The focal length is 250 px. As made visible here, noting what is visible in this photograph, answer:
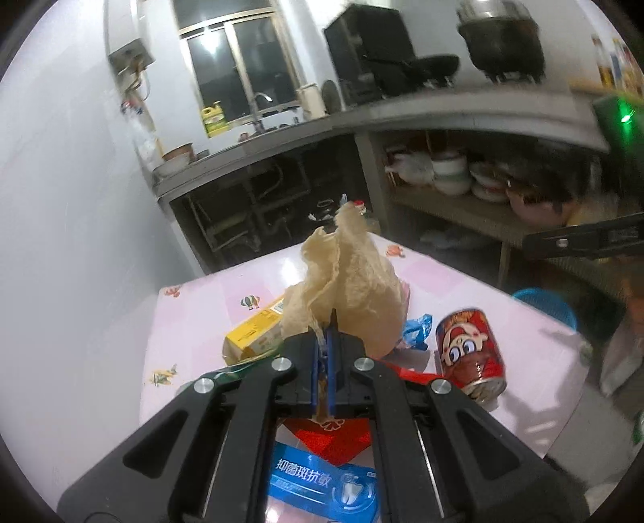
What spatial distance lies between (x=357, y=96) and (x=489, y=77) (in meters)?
0.984

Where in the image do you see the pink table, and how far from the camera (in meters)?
[201,305], 0.498 meters

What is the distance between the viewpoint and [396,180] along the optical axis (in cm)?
112.3

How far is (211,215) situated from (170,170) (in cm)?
57.4

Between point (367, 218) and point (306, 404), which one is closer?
point (306, 404)

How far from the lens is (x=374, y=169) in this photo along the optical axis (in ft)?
3.672

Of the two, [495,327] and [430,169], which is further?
[430,169]

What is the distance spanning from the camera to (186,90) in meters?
1.235

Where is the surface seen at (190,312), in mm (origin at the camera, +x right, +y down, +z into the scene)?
(-295, 126, 483)

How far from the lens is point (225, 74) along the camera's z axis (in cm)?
135.9

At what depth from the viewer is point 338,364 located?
86 millimetres

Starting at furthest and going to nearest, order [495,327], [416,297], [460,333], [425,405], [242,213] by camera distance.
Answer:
[242,213], [416,297], [495,327], [460,333], [425,405]

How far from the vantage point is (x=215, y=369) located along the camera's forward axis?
0.329 m

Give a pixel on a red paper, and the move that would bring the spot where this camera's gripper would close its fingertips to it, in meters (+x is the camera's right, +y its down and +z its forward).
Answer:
[330,438], offset (0.005, 0.104, 0.020)

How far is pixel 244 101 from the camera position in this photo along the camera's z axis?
149.5cm

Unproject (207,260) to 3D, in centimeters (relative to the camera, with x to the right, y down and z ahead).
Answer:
(-71.7, 2.7, 141.0)

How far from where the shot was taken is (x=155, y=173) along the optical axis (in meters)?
0.963

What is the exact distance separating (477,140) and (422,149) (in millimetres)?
317

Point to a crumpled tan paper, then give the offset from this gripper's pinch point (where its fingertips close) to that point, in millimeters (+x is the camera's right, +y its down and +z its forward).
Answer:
(342, 285), offset (9, -20, -7)

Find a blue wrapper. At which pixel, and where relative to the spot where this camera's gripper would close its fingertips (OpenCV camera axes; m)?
(416, 331), offset (0.101, 0.047, 0.117)

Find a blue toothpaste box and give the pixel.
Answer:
[322, 483]

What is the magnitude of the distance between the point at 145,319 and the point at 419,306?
0.611m

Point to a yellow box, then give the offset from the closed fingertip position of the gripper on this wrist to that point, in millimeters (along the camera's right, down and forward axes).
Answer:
[253, 334], offset (-76, 49, 119)
